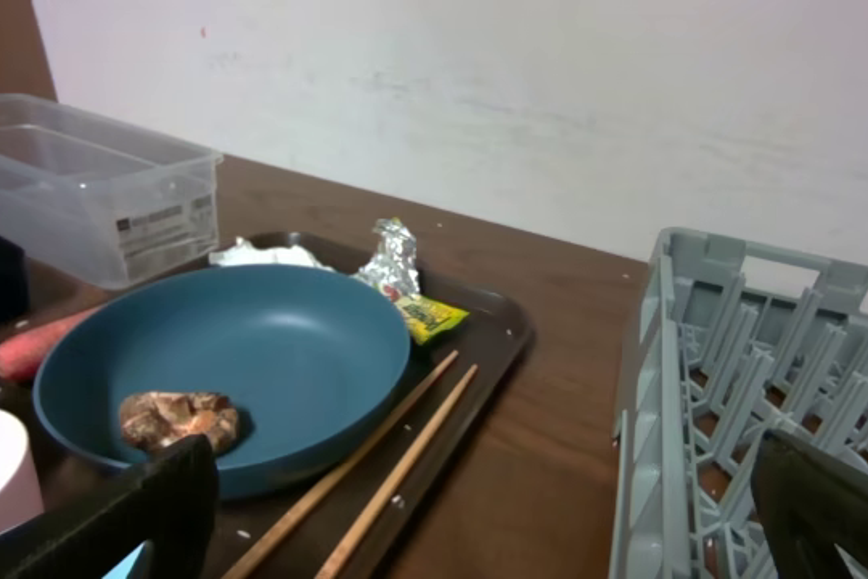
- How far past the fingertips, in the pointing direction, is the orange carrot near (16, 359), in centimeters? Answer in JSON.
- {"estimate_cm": 19.5}
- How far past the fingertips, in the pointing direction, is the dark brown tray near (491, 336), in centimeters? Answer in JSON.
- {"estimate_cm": 31.0}
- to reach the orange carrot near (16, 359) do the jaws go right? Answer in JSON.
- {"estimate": false}
